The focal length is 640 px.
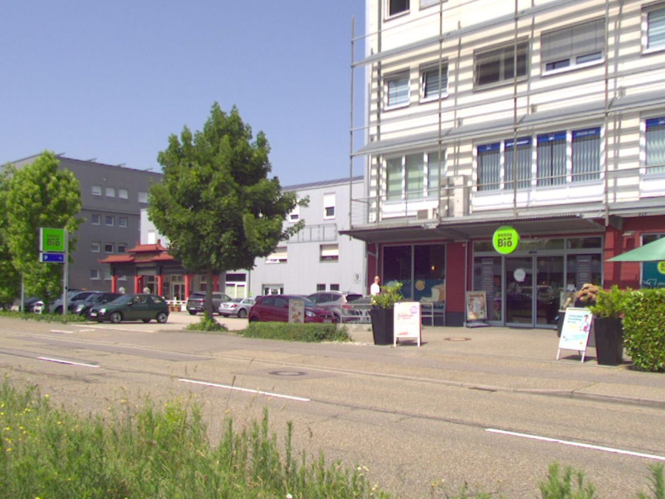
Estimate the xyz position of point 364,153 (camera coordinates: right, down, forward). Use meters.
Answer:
(1.18, -3.44, 23.74)

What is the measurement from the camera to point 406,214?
77.7ft

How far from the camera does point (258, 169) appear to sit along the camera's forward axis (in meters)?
21.5

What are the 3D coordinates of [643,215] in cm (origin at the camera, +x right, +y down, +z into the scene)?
(874, -91, 1791)

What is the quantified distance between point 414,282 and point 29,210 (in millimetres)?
18002

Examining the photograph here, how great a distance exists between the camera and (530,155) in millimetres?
20504

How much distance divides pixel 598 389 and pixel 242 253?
42.4ft

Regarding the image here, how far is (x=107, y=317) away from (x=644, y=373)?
76.6 ft

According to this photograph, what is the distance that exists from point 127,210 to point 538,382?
63.4 meters

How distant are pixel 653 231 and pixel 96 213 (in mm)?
58206

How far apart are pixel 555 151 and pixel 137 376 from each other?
1466cm

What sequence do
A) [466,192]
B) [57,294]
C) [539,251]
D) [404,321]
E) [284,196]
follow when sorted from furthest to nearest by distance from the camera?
1. [57,294]
2. [284,196]
3. [466,192]
4. [539,251]
5. [404,321]

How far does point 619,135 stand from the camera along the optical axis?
18.7m

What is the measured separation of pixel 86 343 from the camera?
20.9m

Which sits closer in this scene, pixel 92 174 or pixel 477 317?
pixel 477 317

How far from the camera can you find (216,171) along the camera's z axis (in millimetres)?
21484

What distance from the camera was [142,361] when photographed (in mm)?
14983

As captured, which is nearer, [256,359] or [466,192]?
[256,359]

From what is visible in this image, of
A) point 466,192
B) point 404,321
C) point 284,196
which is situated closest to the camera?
point 404,321

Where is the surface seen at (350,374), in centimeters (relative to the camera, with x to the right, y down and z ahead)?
(37, 252, 1311)

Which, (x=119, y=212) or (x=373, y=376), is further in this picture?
(x=119, y=212)

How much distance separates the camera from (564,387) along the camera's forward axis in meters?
10.6

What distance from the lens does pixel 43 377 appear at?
11.2 m
